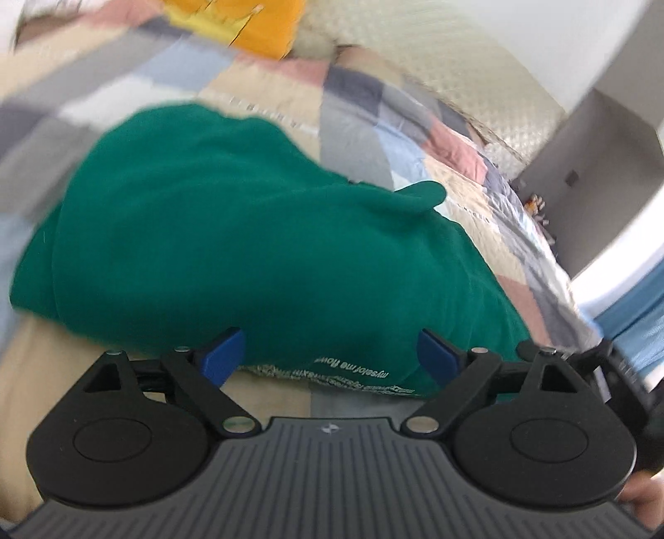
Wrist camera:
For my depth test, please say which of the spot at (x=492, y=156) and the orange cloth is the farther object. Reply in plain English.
Ranking the spot at (x=492, y=156) and the orange cloth by depth, the farther comes out as the spot at (x=492, y=156).

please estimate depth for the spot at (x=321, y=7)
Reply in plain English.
The camera sees the spot at (x=321, y=7) at a depth of 80.4 centimetres.

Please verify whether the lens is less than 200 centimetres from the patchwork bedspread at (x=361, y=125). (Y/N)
Y

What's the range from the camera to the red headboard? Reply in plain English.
No red headboard in view, so I can't say.

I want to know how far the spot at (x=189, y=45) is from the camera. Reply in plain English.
The spot at (x=189, y=45) sits 55.7 centimetres from the camera.

